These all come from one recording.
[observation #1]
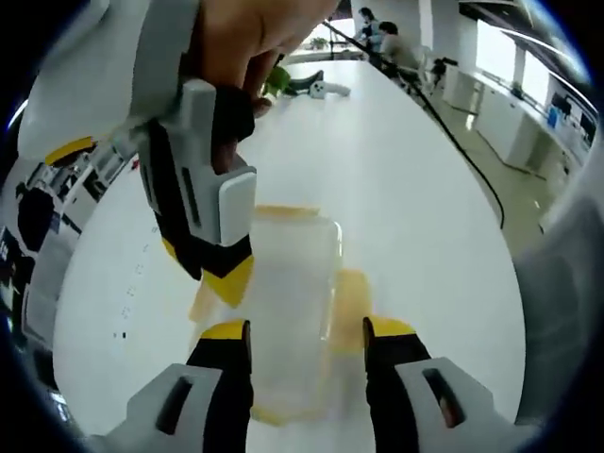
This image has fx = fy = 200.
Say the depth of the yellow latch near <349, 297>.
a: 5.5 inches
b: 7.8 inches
b
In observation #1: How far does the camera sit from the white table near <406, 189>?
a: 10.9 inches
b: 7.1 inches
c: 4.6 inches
a
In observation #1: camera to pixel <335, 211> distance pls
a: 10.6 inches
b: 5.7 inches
a
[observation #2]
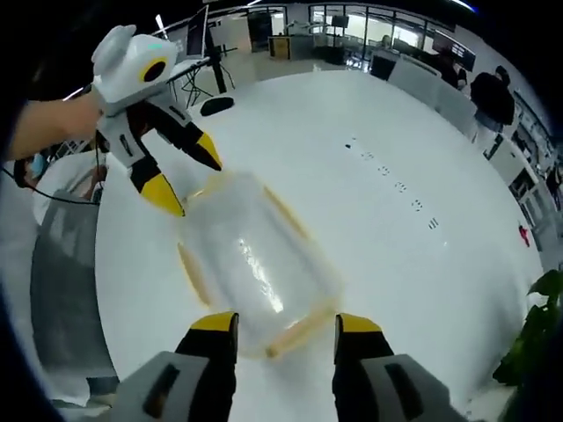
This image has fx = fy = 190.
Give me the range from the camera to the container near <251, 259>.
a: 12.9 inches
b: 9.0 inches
b
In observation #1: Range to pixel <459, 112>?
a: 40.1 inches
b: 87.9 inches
b
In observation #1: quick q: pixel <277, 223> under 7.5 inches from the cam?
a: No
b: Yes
a
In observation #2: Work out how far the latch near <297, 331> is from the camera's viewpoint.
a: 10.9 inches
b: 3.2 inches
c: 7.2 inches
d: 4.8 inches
c
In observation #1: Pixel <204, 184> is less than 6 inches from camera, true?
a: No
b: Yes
b
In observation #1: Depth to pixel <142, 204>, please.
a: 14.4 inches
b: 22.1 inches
a
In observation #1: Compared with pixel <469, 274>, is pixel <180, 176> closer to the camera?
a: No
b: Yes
b
